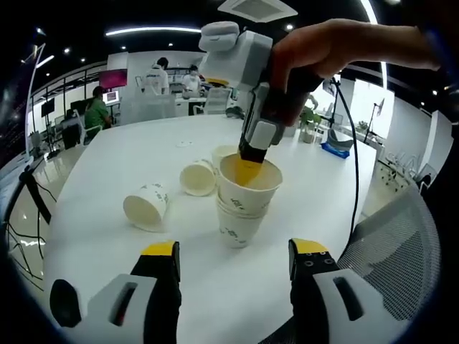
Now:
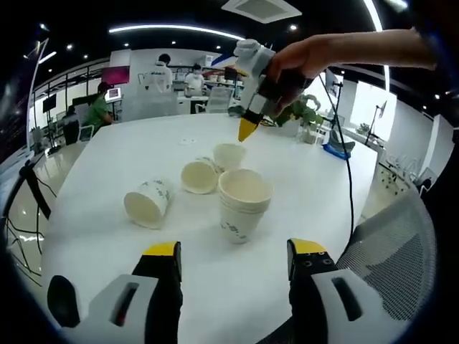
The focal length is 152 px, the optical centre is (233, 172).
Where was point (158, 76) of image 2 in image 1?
[153, 78]
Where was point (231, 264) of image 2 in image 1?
[230, 265]
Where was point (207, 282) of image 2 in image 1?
[207, 284]
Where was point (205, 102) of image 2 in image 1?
[203, 104]
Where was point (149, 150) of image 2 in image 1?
[148, 153]
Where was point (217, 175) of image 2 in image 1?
[216, 177]
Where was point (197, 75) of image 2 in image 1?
[194, 76]
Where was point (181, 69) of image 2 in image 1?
[179, 71]
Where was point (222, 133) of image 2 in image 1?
[220, 135]
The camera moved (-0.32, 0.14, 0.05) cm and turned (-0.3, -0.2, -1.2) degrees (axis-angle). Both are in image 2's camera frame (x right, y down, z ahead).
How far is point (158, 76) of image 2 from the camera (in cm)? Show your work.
Match in image 1: (153, 78)
Lens distortion: too large to triangulate
Depth by eye ≈ 159.9 cm
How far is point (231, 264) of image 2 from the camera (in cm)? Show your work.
Match in image 1: (230, 265)
Lens distortion: too large to triangulate
Depth by eye ≈ 19.0 cm
